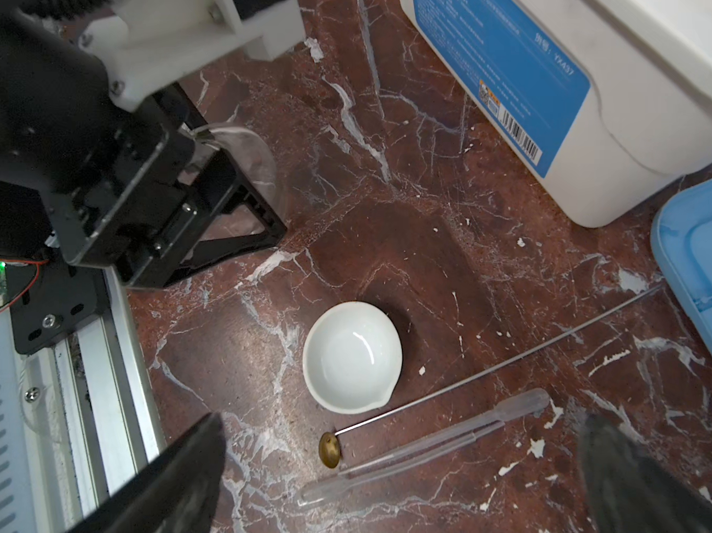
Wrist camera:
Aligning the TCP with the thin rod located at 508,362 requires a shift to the right.
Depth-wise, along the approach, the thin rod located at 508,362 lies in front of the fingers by 0.11 m.
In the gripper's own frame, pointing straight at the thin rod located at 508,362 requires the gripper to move down.
